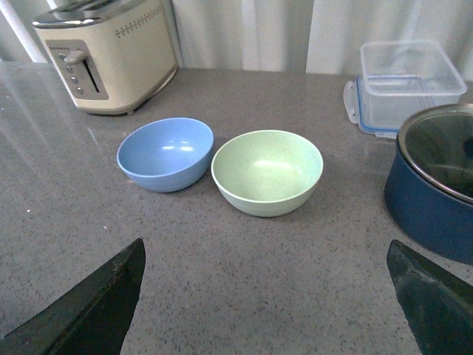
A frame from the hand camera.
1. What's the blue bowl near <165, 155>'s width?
0.126 m
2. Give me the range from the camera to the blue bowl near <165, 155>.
0.445 m
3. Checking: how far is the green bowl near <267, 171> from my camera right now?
0.406 m
